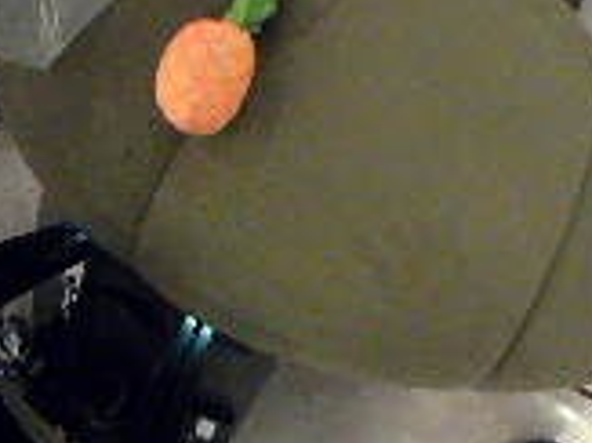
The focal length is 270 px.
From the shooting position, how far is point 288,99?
28.6cm

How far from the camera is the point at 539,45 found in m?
0.243

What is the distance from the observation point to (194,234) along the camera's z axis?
0.327 metres

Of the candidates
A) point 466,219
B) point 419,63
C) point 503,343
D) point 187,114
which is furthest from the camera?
point 503,343

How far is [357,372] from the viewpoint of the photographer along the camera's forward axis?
14.64 inches

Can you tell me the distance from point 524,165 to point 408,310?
267mm

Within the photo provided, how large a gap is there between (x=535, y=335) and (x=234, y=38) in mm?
624

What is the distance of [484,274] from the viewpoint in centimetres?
33.5

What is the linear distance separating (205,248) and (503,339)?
1.487 ft

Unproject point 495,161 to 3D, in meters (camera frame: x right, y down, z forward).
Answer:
(0.261, -0.068, 0.294)

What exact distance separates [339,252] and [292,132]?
144mm

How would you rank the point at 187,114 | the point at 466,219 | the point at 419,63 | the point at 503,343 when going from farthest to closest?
the point at 503,343 > the point at 466,219 > the point at 419,63 > the point at 187,114

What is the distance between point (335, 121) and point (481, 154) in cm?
19.8

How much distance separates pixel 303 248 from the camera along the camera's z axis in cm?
32.6

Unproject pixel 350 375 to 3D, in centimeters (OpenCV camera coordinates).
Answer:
(5.6, 21.7, 37.4)

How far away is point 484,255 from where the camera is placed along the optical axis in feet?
1.074

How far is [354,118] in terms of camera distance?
28.8 centimetres

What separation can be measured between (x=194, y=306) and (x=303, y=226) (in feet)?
0.561

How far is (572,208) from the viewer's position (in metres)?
0.310

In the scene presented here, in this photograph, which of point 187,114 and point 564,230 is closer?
point 187,114

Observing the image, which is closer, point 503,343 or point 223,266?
point 223,266

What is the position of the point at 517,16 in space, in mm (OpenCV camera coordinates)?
(315, -301, 234)

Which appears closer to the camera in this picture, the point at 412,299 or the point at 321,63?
the point at 321,63
